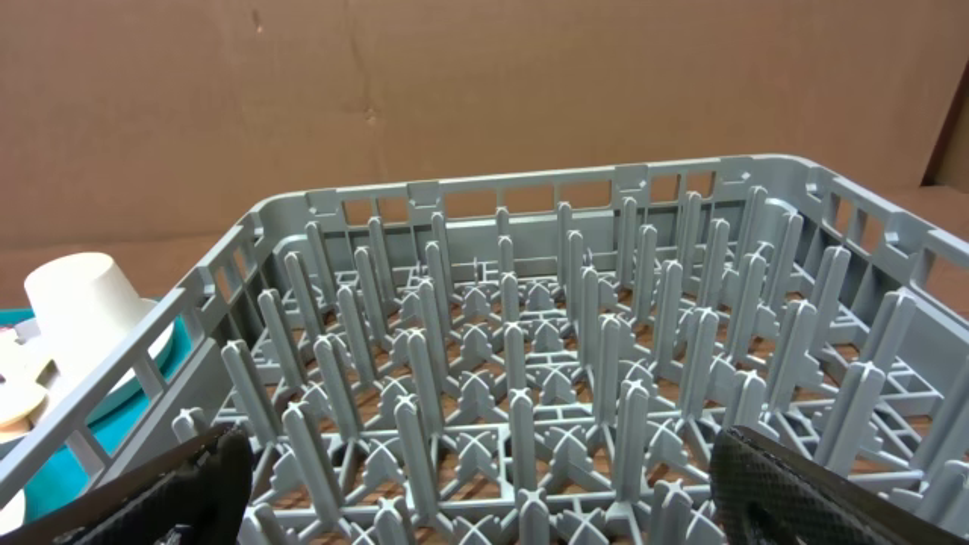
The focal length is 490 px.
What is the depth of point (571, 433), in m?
0.30
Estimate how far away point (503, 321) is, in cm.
39.9
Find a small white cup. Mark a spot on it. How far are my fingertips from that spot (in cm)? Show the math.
Where the fingertips would meet: pixel (479, 451), depth ≈ 9.5 cm
Small white cup: pixel (88, 305), depth ≈ 37.9 cm
Forward = object depth − fingertip depth = 37.9 − 9.5 = 28.4 cm
Right of the fingertips ≈ -30.5 cm
Down from the fingertips ≈ -0.8 cm
Straight-line distance = √(forward² + right² + down²) = √(28.4² + (-30.5)² + (-0.8)²) = 41.7 cm
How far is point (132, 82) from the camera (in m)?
0.56
